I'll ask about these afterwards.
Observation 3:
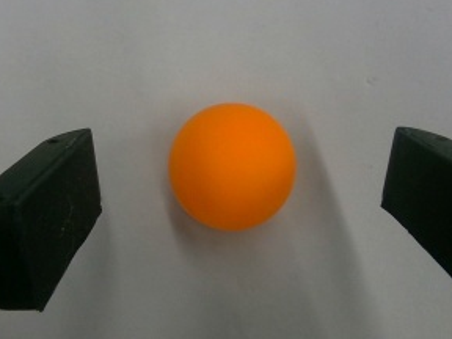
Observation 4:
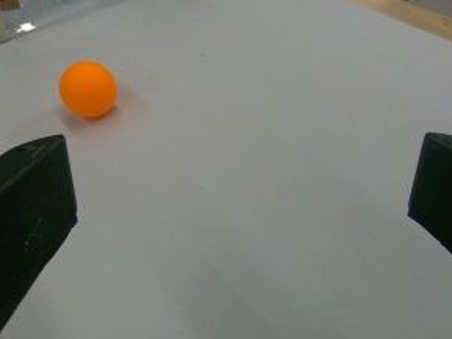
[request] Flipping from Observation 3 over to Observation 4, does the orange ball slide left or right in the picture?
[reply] Left
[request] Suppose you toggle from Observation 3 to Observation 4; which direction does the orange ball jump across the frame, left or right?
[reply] Left
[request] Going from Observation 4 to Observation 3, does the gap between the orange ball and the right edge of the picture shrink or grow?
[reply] Shrink
